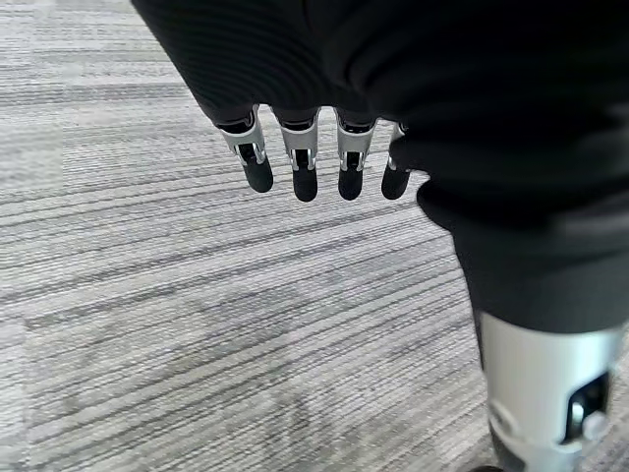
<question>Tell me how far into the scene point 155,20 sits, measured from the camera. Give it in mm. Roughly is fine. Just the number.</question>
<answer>69</answer>
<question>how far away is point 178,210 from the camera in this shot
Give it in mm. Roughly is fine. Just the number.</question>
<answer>362</answer>
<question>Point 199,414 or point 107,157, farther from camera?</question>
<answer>point 107,157</answer>
